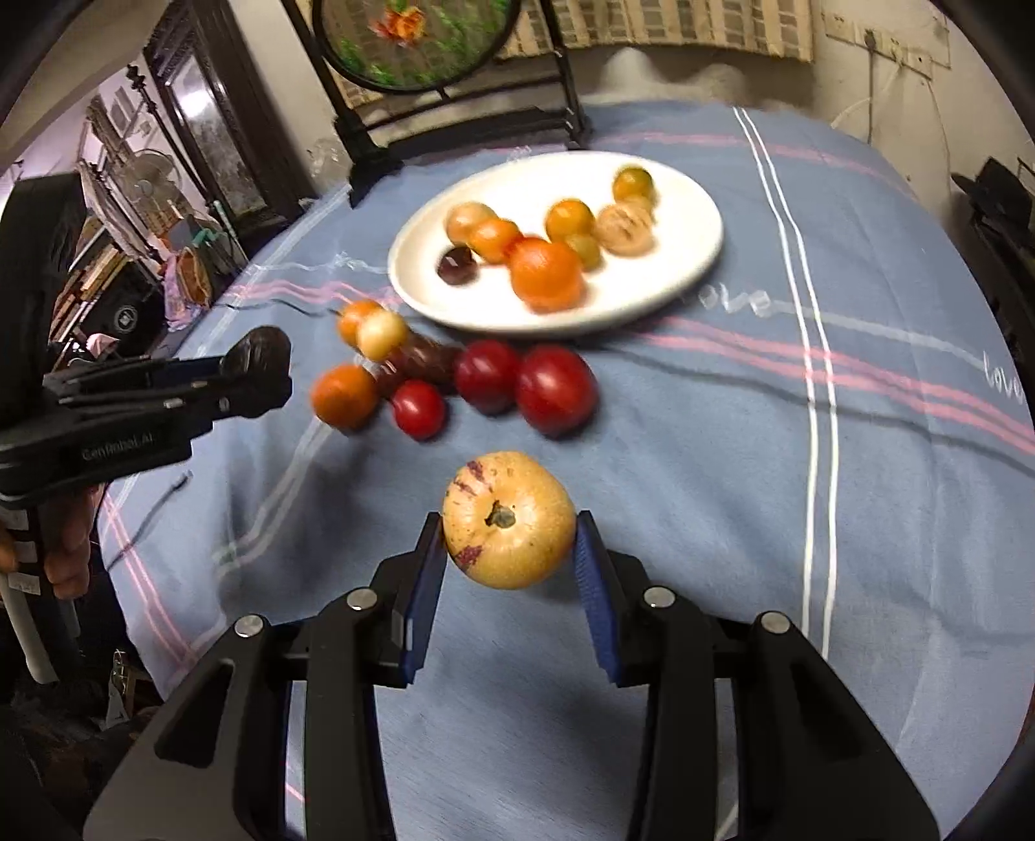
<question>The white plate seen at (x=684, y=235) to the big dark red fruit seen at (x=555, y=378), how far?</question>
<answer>~17.0 cm</answer>
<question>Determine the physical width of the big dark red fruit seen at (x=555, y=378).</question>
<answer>~3.8 cm</answer>
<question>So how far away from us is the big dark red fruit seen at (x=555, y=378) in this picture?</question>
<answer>~18.0 cm</answer>
